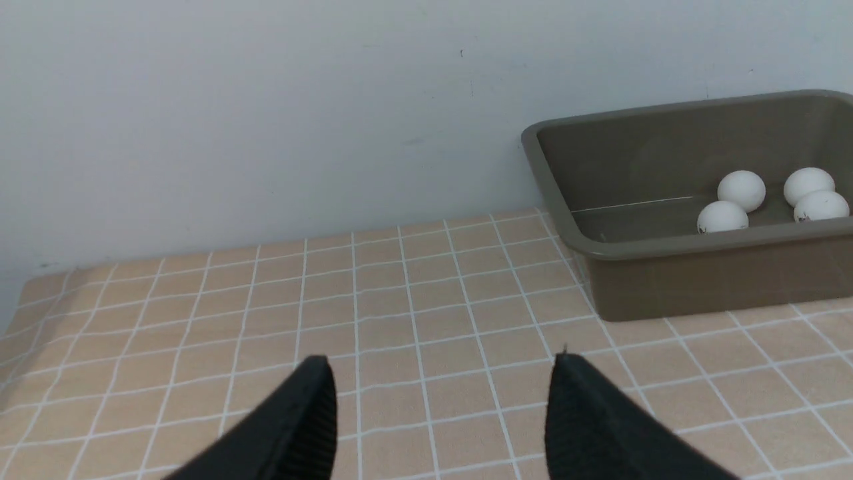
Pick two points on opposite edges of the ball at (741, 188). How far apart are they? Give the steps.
True span: about 3.9 cm
Edges: (722, 180), (763, 198)
Apparent span = sqrt((763 - 722)^2 + (198 - 180)^2) = 45 px
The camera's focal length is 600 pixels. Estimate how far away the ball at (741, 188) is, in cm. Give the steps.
Depth = focal length * true span / apparent span = 600 * 3.9 / 45 = 52.0 cm
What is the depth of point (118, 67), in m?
0.52
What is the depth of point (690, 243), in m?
0.39
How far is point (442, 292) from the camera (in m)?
0.52
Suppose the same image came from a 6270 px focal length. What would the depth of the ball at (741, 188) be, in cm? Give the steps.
Depth = focal length * true span / apparent span = 6270 * 3.9 / 45 = 543.4 cm
